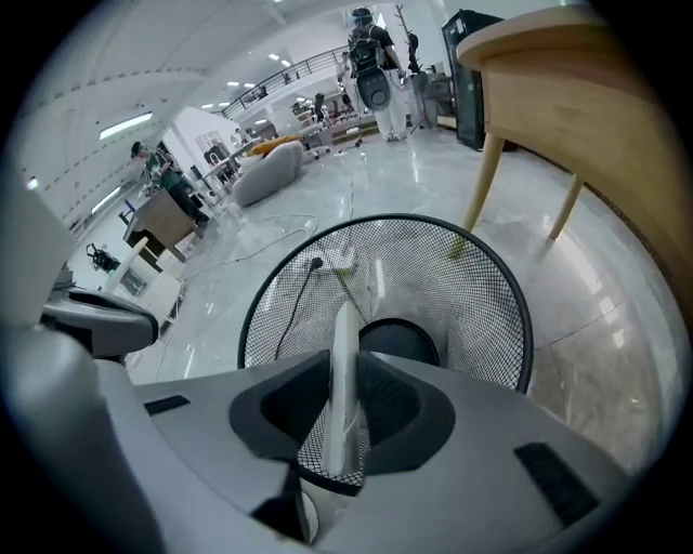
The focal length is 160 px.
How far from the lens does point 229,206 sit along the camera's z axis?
83.58 inches

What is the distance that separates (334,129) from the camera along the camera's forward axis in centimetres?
260.9

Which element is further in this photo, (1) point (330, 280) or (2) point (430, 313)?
(1) point (330, 280)

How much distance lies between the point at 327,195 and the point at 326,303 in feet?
2.471

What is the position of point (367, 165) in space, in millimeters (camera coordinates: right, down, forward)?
(171, -837, 1128)

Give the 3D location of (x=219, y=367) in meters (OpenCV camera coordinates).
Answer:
(-0.418, 0.313, 0.416)

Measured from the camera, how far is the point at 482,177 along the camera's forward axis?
0.229 metres

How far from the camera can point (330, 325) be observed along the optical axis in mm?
403

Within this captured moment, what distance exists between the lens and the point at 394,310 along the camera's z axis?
0.375 meters

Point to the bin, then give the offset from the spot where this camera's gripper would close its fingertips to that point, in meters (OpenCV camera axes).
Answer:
(478, 280), offset (0.338, -0.033, 0.236)

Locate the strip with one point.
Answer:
(344, 378)

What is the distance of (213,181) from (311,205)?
4.327 meters

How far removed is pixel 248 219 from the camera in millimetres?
1220

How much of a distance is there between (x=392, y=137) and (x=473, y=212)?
1.850m

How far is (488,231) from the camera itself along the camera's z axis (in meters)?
0.418

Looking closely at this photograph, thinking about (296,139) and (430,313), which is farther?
(296,139)

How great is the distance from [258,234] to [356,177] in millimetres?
732

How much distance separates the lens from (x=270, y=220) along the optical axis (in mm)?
1013

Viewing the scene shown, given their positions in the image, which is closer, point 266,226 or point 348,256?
point 348,256
